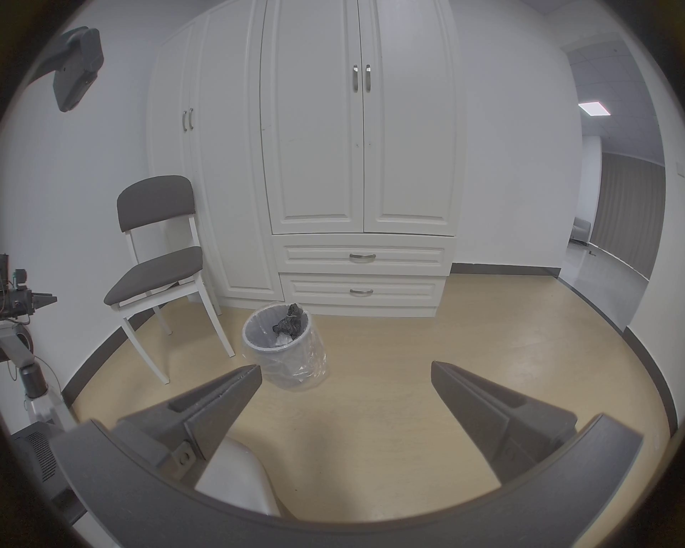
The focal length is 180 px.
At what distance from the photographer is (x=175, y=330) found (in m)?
0.808

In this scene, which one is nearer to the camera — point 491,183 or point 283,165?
point 283,165

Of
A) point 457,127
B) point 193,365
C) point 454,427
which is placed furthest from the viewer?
point 193,365

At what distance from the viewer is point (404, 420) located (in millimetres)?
478

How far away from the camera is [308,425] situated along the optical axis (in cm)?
47.9

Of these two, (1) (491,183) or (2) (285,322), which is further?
(1) (491,183)

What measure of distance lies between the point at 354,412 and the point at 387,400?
0.404 feet

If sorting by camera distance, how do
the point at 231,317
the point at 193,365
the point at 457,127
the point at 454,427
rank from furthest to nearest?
the point at 231,317, the point at 193,365, the point at 457,127, the point at 454,427

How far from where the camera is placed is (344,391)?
589 mm

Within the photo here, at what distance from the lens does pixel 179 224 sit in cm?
79.3

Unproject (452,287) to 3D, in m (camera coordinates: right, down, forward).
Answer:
(0.773, 0.089, 1.184)

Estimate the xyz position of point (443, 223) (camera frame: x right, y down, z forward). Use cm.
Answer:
(41.1, -21.0, 68.7)

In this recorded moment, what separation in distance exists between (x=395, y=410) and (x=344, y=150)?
0.923 metres

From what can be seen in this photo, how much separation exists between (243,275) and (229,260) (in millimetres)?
103

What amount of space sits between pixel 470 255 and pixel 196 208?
71.87 inches

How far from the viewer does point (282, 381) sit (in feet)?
1.787

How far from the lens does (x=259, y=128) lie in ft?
1.887

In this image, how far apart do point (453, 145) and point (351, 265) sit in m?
0.640

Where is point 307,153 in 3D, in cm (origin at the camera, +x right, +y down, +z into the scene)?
(-13.5, -45.8, 61.8)

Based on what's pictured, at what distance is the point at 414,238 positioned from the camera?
0.718 m

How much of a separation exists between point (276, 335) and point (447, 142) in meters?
0.962

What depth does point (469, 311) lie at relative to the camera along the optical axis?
0.943m

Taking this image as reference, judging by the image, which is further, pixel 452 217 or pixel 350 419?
pixel 452 217
